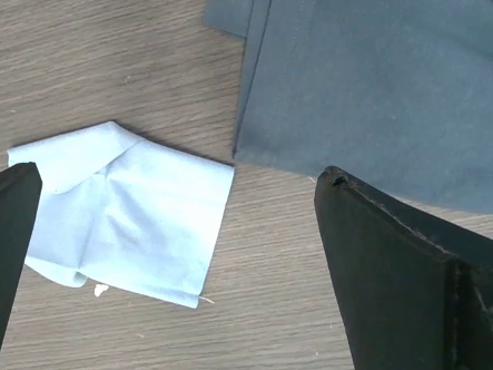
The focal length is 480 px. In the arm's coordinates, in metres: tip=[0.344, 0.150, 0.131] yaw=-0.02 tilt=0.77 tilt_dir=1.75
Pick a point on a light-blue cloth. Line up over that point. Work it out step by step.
Light-blue cloth: pixel (121, 214)
Going straight down, the gripper lands at: (215, 125)
Gap right in the picture ~ -0.053 m
Gap up in the picture ~ -0.051 m
Picture right, in the arm's axes = (cos(yaw), sin(yaw)) = (cos(-0.02), sin(-0.02)) = (1.000, -0.020)
Picture up, in the arm's axes = (-sin(yaw), cos(yaw)) = (0.020, 1.000)
Move = gap right * picture right + gap up * picture up = -0.053 * (1.000, -0.020) + (-0.051) * (0.020, 1.000) = (-0.054, -0.050) m
Target = tip + move = (0.344, 0.150) + (-0.054, -0.050) = (0.290, 0.100) m
Distance to move = sqrt((-0.054)**2 + (-0.050)**2) = 0.074 m
Lined up before moving (within 0.02 m)? 0.074 >= 0.02, so no
